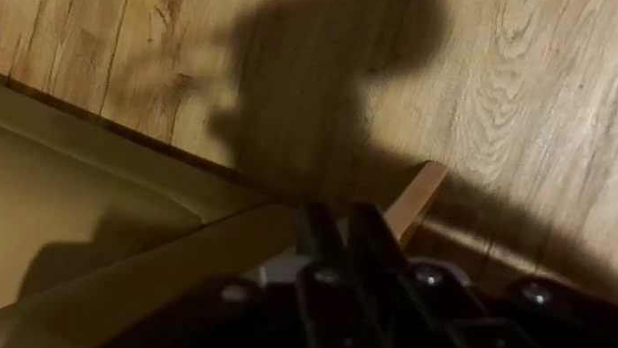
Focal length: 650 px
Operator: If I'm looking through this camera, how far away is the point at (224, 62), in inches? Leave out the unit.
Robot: 41.4
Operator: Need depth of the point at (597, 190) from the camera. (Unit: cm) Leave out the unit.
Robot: 92.5
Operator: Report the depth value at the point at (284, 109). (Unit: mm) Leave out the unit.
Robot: 1031
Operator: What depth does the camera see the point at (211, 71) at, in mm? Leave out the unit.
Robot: 1060
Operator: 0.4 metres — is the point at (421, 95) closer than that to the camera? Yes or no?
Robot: no
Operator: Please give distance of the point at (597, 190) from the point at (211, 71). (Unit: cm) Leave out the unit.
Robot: 58.4
